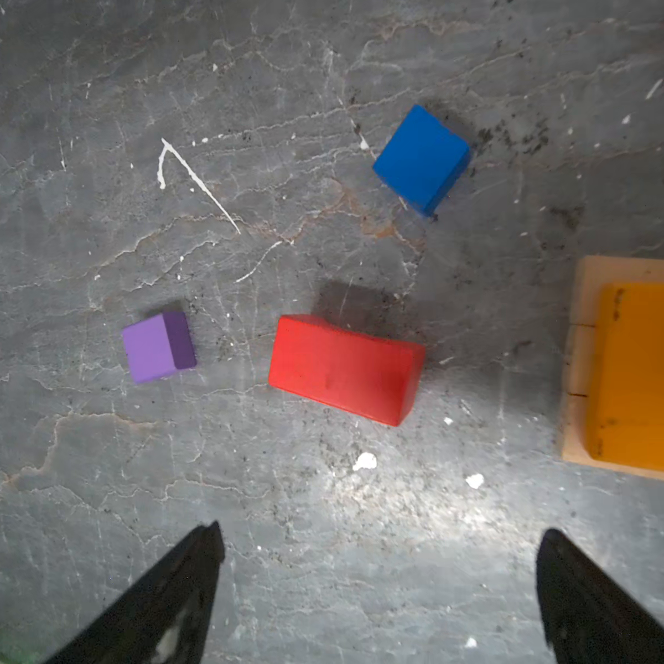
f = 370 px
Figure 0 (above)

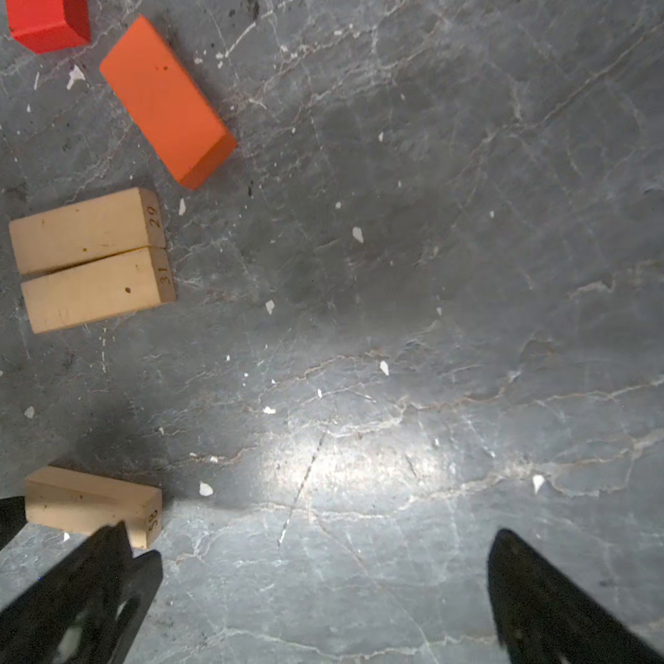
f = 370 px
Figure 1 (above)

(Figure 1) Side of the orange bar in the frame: left.
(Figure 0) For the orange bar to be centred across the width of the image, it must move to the left.
